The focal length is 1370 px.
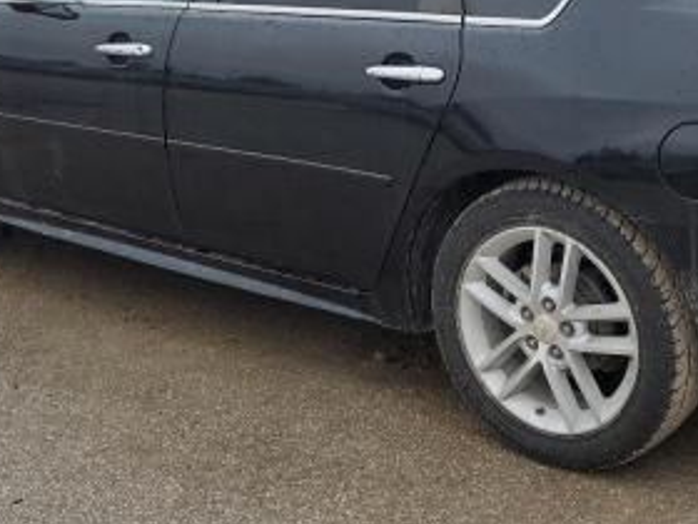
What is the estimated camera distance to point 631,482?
11.0ft

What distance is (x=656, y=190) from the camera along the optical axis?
9.89ft

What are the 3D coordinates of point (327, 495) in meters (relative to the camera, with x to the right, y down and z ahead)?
(-0.05, 0.57, 3.42)

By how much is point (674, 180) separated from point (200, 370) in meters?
1.77

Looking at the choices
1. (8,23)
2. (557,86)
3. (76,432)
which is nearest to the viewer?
(557,86)

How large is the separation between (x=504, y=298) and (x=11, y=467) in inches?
53.1

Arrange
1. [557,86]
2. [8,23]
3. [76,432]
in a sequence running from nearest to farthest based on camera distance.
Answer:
[557,86]
[76,432]
[8,23]

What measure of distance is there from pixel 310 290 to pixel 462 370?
0.56 meters

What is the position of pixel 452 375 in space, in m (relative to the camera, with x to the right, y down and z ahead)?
(0.27, 0.30, 3.62)

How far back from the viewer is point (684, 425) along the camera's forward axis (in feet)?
11.9

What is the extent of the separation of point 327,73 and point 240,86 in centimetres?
34

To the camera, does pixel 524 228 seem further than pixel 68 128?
No

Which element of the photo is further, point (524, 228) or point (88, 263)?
point (88, 263)

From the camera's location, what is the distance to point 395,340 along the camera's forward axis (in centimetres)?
435

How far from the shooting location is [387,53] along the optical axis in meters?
3.49

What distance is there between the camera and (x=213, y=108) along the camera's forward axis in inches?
154

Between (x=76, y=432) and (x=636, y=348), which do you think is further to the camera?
(x=76, y=432)

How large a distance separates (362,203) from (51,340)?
1403 millimetres

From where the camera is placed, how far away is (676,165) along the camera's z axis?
2974 millimetres

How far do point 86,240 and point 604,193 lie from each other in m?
2.06

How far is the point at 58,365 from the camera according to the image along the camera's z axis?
433 cm

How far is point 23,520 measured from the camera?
3.41m

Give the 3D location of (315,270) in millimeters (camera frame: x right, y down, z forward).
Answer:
(-91, 23, 3842)
